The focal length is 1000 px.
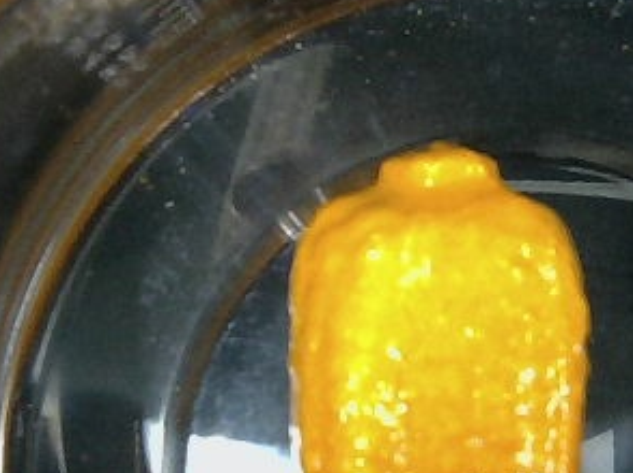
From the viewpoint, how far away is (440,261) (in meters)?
0.14

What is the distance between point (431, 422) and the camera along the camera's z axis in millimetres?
142

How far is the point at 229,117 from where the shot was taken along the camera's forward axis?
19.5cm

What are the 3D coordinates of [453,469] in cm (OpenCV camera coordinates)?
(2.0, 3.4, 14.2)

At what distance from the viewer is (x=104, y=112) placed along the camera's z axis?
0.17 meters

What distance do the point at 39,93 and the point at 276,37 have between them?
0.171ft

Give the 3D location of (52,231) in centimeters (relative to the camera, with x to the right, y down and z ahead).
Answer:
(-4.8, -0.1, 18.3)

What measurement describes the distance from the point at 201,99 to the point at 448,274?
71 millimetres

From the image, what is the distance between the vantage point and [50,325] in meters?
0.19

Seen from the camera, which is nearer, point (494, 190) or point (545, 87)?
point (494, 190)

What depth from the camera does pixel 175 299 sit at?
0.21m

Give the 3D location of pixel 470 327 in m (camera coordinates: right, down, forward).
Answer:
(0.022, 0.013, 0.141)

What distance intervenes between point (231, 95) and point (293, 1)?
23mm

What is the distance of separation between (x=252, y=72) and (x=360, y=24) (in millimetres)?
23

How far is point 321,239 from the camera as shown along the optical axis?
0.15 metres

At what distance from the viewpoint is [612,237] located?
0.640ft

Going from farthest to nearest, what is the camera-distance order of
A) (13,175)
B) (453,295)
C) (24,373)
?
(24,373) > (13,175) > (453,295)

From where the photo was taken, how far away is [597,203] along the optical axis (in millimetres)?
196

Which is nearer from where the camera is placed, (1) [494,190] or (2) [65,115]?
(1) [494,190]

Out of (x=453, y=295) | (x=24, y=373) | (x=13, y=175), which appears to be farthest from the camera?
(x=24, y=373)

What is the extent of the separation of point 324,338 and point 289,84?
0.07m

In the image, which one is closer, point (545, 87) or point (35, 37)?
point (35, 37)
